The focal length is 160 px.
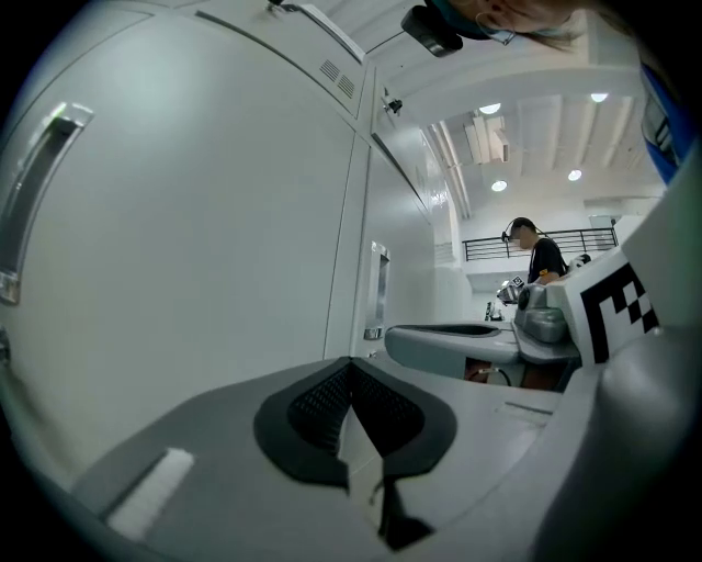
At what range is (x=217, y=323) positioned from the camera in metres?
0.076

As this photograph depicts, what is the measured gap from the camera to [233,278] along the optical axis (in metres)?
0.084

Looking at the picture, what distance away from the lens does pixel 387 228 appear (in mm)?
220

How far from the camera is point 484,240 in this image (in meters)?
4.524

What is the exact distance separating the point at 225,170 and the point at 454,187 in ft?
19.529

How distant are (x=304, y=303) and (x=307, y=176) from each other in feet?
0.345

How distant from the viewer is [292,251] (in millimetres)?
115

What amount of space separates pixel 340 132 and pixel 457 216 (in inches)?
266.75

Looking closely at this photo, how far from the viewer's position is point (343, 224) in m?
0.157

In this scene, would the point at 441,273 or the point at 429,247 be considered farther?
the point at 441,273

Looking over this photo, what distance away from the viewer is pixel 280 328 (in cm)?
10.5

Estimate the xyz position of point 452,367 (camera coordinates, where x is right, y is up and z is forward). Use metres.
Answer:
(0.062, -0.055, 0.085)

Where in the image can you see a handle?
[32, 198]

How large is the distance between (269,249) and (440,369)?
0.137 metres

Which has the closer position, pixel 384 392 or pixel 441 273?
pixel 384 392

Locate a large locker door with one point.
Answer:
(197, 220)

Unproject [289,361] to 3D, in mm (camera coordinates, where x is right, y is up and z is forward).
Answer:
(-45, -60, 108)

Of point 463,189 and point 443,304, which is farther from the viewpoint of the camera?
point 463,189

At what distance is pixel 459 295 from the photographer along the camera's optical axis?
1.329 feet
